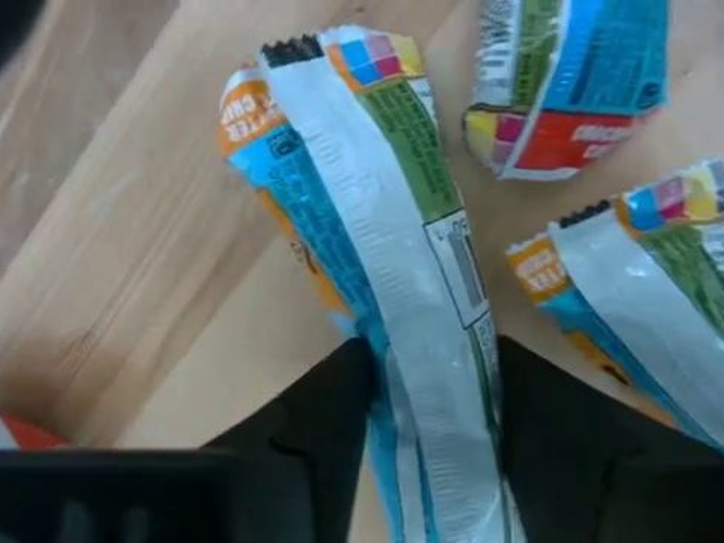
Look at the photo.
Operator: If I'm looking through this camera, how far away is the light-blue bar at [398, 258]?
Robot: 89 millimeters
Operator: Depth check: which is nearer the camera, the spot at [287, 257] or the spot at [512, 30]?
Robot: The spot at [512, 30]
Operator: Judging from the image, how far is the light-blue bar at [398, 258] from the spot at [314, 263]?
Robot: 18 millimeters
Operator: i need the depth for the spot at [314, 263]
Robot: 96 millimeters
